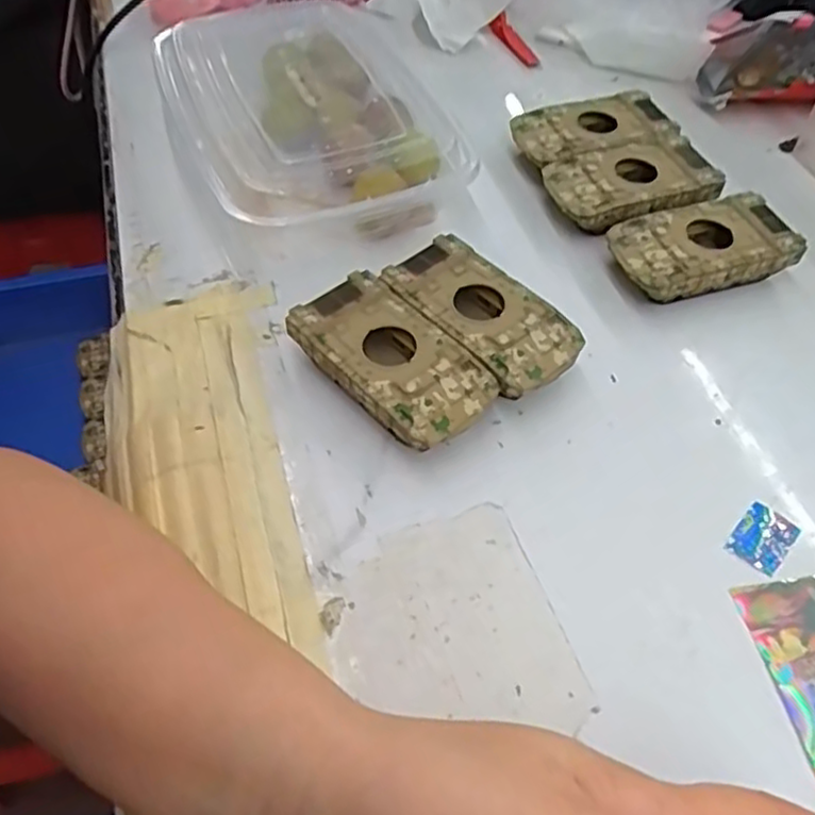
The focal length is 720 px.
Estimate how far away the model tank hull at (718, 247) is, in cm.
38.9
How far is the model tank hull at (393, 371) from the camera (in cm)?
33.3
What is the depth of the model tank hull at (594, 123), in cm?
44.9
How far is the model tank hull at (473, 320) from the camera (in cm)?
35.2
